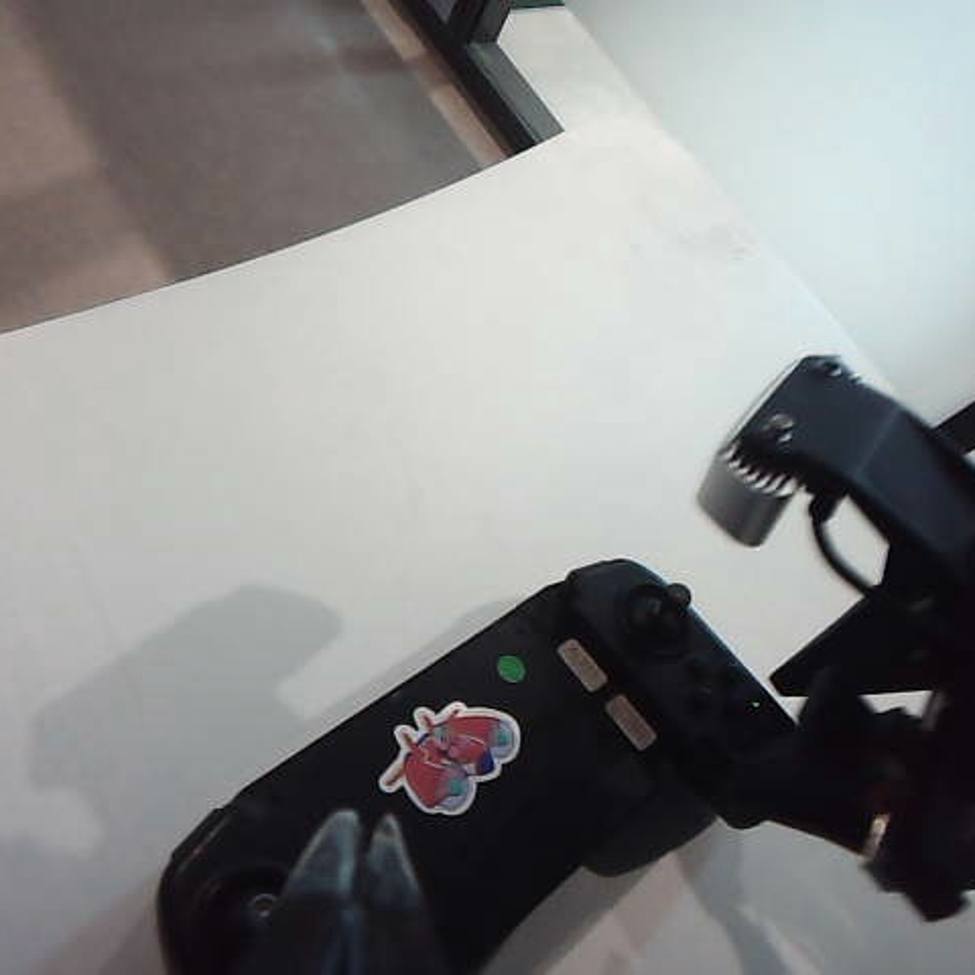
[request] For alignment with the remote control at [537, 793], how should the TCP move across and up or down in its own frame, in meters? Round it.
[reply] 0.04m right / 0.15m down.
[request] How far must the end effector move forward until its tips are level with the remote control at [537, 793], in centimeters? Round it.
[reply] 15cm.
